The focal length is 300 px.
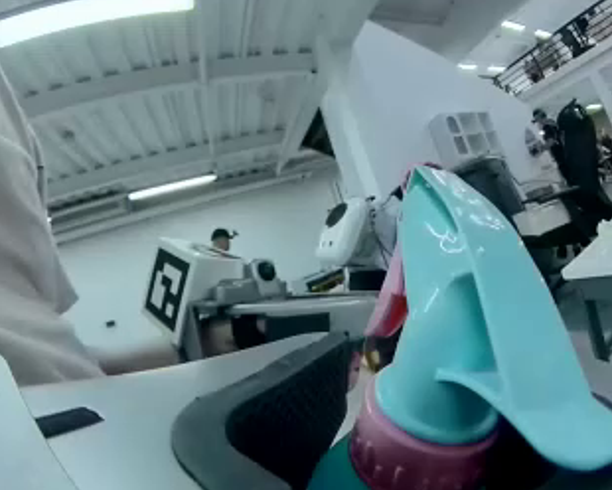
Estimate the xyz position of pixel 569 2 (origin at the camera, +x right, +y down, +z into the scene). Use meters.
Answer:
(6.249, -6.053, 3.949)

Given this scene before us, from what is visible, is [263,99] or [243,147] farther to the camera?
[243,147]

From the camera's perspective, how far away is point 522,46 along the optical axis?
5.525m

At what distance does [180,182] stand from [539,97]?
7022 mm

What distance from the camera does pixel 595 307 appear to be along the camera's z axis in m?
0.662

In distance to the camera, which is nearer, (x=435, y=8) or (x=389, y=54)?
(x=389, y=54)

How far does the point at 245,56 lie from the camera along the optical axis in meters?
2.359

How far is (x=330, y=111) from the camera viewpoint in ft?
8.026

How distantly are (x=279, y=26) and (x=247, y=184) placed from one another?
288.8 cm

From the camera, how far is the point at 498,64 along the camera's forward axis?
237.74 inches

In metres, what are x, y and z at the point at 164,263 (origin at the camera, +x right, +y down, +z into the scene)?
(-0.118, 0.017, 0.256)

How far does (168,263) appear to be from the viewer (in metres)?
0.252

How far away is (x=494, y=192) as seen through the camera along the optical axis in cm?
177.7

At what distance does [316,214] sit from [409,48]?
9.836 ft

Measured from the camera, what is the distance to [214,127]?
11.594 feet

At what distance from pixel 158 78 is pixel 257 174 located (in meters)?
2.665
